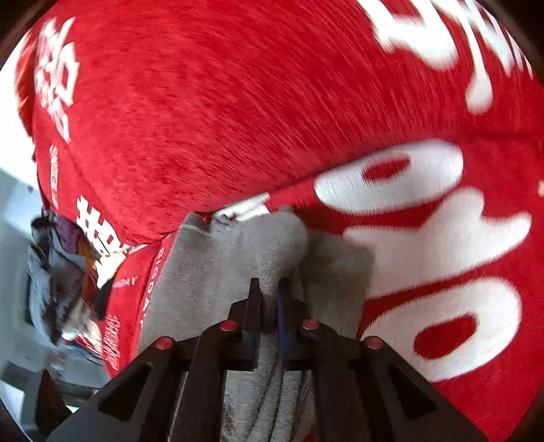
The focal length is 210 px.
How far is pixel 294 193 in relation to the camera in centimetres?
20.5

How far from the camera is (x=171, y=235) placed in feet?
1.41

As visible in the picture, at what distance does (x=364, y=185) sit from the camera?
16.1 cm

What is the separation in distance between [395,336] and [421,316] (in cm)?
2.1

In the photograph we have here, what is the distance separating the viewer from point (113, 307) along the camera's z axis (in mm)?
540

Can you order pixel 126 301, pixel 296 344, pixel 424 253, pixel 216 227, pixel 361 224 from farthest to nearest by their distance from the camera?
pixel 126 301, pixel 216 227, pixel 361 224, pixel 424 253, pixel 296 344

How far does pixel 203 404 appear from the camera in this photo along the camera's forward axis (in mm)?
42

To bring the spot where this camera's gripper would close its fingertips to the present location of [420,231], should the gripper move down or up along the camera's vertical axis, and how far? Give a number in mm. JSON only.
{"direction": "up", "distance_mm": 37}

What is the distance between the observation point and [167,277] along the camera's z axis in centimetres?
21.4

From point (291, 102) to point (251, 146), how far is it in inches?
2.25

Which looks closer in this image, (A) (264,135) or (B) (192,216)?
(A) (264,135)

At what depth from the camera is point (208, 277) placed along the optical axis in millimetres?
205

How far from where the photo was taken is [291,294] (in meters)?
0.11

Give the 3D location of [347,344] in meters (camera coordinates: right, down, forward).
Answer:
(0.031, 0.044, 0.070)

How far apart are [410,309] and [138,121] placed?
0.28 meters

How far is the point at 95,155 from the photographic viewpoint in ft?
0.72

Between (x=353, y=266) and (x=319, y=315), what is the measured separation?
0.04 metres

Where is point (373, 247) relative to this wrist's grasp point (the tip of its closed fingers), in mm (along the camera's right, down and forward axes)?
(77, -26, 12)

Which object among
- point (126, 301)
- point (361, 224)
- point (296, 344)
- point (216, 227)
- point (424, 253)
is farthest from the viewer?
point (126, 301)

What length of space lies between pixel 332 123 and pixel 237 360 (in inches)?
6.48

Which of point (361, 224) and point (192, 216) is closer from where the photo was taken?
point (361, 224)

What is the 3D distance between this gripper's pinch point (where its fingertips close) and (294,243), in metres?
0.03

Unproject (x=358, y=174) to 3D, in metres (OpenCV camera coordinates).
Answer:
(0.078, -0.051, 0.165)

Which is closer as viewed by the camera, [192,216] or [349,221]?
[349,221]

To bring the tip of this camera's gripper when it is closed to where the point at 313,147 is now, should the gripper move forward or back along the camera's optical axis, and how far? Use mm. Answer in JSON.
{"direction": "forward", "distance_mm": 39}

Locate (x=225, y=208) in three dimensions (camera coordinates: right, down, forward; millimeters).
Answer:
(-56, -32, 275)

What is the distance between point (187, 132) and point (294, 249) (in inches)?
5.58
